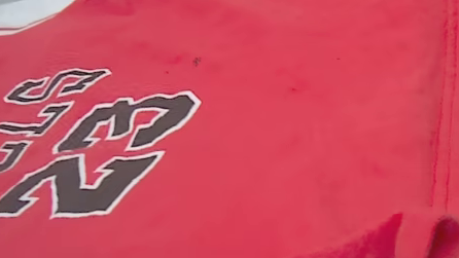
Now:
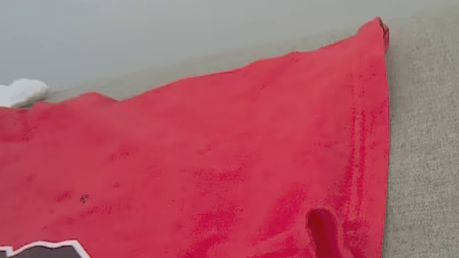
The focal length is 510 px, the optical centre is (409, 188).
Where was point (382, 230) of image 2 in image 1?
out of view
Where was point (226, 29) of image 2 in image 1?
out of view
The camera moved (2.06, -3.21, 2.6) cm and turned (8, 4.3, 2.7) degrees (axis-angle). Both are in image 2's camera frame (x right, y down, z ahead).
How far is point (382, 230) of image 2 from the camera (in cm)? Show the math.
Match in image 1: out of view, so can't triangulate
Depth by eye ≈ 21.2 cm
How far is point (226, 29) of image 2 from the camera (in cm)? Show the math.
Match in image 1: out of view, so can't triangulate
Depth by eye ≈ 52.8 cm
